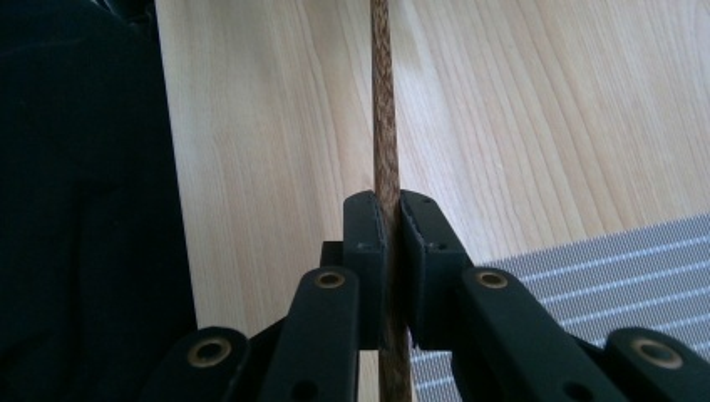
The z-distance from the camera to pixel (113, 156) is 215 millimeters.
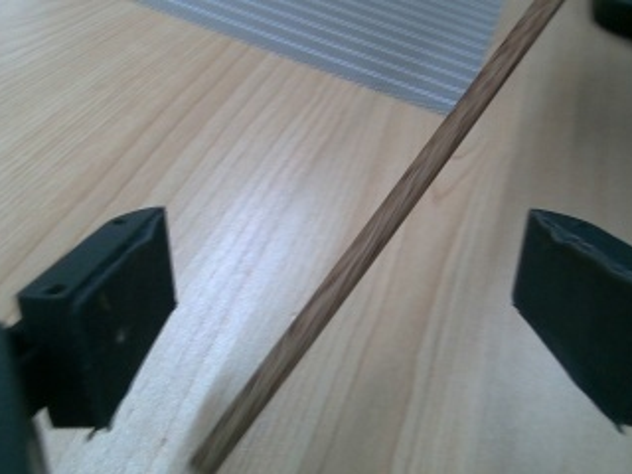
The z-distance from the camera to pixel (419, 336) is 153 millimeters.
